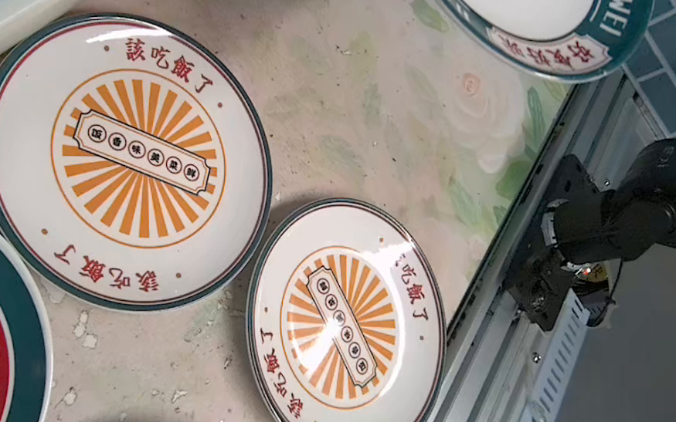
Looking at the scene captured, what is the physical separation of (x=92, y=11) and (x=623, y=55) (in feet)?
1.027

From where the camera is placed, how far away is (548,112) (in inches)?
24.88

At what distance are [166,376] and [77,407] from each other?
53mm

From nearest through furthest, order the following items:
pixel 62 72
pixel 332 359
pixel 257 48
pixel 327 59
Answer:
pixel 62 72
pixel 332 359
pixel 257 48
pixel 327 59

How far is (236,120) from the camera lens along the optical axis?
0.373m

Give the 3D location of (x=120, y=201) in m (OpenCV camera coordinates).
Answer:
(-0.139, -0.005, 0.315)

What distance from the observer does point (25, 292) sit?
0.849 ft

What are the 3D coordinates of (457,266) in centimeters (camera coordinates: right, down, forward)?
(10.5, 4.9, 48.5)

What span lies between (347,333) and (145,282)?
15.7cm

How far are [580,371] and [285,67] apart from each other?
1.346 feet

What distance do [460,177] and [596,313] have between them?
0.714 ft

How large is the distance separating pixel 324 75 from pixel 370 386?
0.239 m

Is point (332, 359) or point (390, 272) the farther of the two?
point (390, 272)

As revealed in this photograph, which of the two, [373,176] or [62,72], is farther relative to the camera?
[373,176]

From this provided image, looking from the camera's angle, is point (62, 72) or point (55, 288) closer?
point (55, 288)

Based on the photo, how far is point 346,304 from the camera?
0.399 metres

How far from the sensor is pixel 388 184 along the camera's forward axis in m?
0.460

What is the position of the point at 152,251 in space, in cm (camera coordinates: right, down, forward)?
(-12.0, 2.5, 32.0)

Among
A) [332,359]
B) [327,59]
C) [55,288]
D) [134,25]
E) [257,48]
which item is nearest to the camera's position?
[55,288]

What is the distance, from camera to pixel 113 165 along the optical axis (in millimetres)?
318

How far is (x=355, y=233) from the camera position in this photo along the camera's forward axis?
1.348ft

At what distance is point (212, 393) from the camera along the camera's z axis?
0.327 m

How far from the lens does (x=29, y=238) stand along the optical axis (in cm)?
27.7
